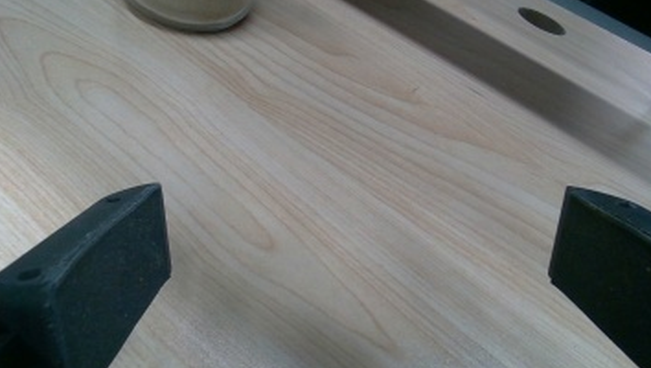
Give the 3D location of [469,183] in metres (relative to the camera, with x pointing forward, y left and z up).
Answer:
(0.114, -0.041, 0.000)

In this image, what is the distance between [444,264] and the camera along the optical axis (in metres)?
0.092

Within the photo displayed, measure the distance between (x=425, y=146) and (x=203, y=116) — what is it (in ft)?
0.210

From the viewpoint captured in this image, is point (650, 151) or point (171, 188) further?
point (650, 151)

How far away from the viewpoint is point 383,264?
0.287ft

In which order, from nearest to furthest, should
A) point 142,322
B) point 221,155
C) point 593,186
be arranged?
point 142,322
point 221,155
point 593,186

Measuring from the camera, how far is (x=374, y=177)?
0.104 meters

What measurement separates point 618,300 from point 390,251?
0.052 meters

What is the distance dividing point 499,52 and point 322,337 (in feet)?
0.533

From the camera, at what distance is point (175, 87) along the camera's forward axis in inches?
4.14

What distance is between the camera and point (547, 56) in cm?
19.8

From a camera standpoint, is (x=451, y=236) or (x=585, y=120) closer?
(x=451, y=236)

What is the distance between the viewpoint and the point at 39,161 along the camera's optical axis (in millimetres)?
80

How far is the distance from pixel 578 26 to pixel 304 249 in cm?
25.6

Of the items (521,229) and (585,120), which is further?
(585,120)

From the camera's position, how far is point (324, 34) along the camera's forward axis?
0.483ft

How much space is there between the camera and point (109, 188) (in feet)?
0.263

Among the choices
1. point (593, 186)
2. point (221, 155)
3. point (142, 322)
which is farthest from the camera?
point (593, 186)

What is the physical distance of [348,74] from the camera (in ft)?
0.437

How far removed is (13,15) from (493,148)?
0.475ft

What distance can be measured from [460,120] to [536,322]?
69mm

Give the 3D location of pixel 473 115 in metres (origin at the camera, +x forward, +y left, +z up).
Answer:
(0.139, -0.052, 0.024)

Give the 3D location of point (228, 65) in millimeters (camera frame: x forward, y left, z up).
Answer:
(118, 29, 36)
